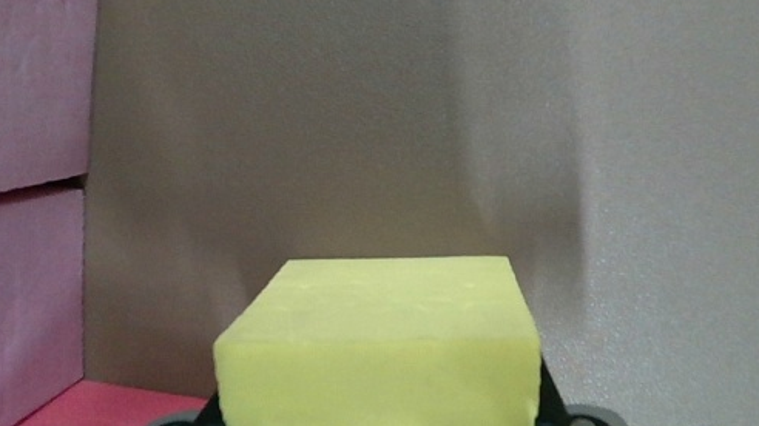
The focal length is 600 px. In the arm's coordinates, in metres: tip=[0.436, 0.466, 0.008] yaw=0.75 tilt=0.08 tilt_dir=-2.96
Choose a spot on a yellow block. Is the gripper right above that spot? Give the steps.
Yellow block: pixel (378, 378)
Spot straight below the gripper: (393, 368)
Offset right in the picture ≈ 0.004 m
Offset up in the picture ≈ 0.020 m
Picture right, in the arm's axes = (cos(yaw), sin(yaw)) = (cos(0.75), sin(0.75)) = (0.732, 0.682)
Picture up, in the arm's axes = (-sin(yaw), cos(yaw)) = (-0.682, 0.732)
Move = offset right × picture right + offset up × picture up = 0.004 × (0.732, 0.682) + 0.020 × (-0.682, 0.732) = (-0.011, 0.017) m
Goal = tip + move = (0.436, 0.466) + (-0.011, 0.017) = (0.425, 0.483) m
Length of the move = √((-0.011)² + 0.017²) = 0.02025 m
Lined up (within 0.02 m)? 0.02025 ≥ 0.02, so no
